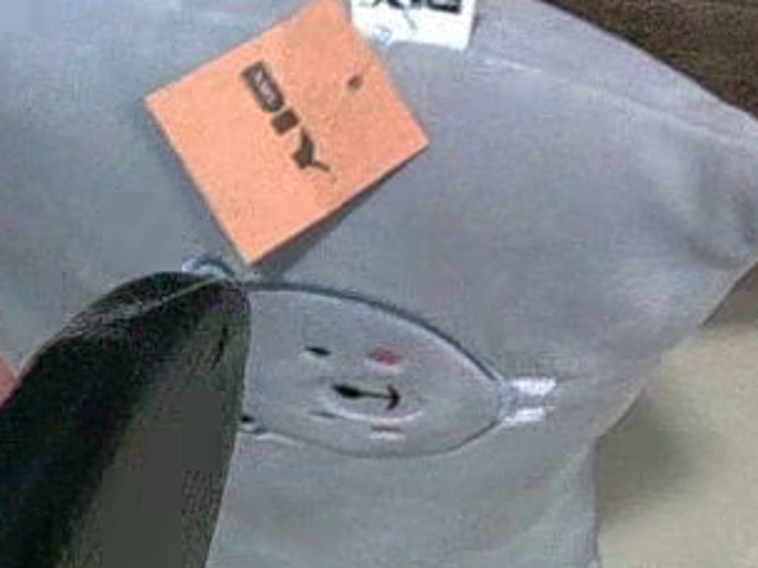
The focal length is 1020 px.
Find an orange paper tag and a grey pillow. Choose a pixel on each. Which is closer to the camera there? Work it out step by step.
Orange paper tag: at (292, 120), depth: about 21.4 cm
Grey pillow: at (455, 332), depth: about 24.2 cm
Depths: 21.4 < 24.2
Answer: orange paper tag
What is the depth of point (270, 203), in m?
0.212
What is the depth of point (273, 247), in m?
0.216
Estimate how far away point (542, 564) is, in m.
0.455
